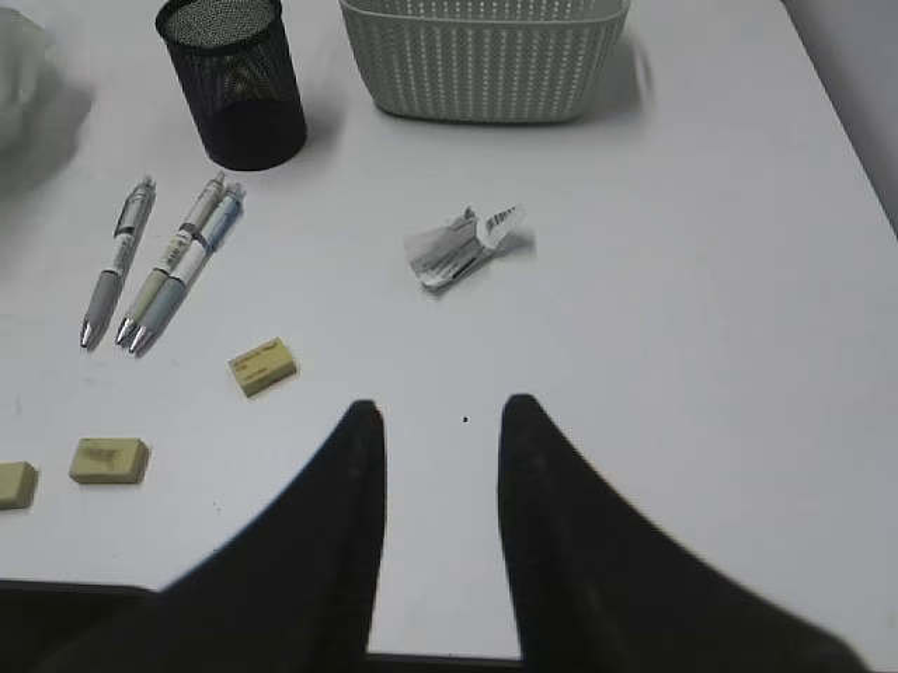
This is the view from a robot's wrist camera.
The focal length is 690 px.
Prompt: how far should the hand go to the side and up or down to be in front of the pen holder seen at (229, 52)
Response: Left: 124 mm; up: 42 mm.

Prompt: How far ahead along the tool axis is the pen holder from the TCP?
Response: ~355 mm.

